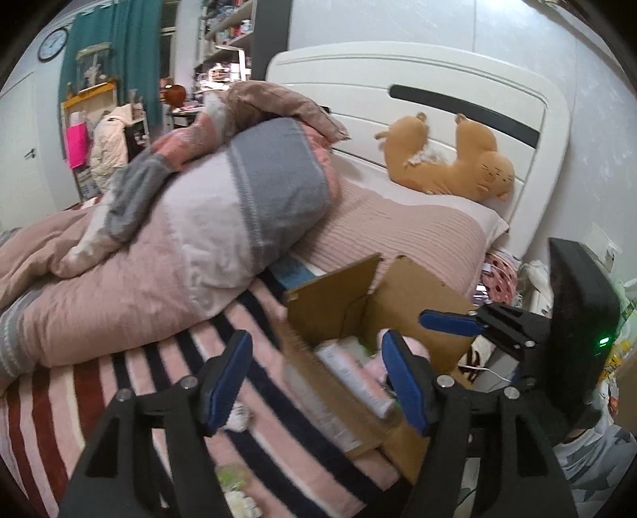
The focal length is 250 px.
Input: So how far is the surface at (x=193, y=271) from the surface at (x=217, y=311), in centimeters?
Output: 8.2 centimeters
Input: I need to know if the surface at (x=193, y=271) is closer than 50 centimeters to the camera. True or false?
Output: true
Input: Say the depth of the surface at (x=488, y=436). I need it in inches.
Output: 2.2 inches
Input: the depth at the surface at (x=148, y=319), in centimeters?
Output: 31.1 centimeters
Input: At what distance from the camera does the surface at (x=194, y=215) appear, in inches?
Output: 14.6 inches
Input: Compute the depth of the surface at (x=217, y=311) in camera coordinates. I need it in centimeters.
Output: 39.9 centimeters
